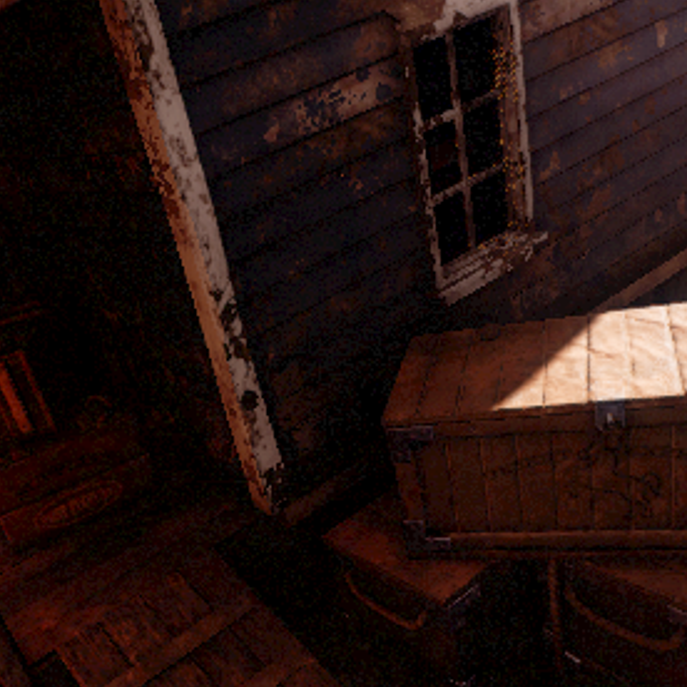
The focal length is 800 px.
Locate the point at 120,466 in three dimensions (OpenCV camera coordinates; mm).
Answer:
(-1485, 820, 5063)

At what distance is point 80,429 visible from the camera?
199 inches

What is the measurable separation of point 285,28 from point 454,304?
2.05 m

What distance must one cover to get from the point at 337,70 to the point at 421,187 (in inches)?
34.5

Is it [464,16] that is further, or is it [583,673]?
[464,16]

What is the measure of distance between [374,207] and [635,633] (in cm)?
271

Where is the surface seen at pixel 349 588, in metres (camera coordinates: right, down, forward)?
(0.03, 1.54, 4.83)

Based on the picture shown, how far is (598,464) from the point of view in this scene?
3.95 m

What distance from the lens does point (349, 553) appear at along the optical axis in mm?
4570

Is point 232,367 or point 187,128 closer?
point 187,128

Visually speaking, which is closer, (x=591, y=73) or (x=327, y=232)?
(x=327, y=232)

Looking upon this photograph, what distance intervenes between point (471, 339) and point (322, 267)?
0.93 m

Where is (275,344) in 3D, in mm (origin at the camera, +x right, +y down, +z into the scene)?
(-413, 36, 4584)

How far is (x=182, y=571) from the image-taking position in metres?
4.37

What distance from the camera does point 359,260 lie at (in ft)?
16.1

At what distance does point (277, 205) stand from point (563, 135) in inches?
93.1

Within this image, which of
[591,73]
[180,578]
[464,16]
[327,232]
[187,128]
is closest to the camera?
[187,128]

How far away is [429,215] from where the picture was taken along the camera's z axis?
5.18m

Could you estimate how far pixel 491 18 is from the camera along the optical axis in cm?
540

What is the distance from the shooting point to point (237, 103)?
13.8 ft

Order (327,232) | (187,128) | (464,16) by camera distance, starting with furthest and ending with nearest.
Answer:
1. (464,16)
2. (327,232)
3. (187,128)

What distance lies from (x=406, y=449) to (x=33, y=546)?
2606 mm

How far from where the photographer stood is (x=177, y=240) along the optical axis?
419 centimetres
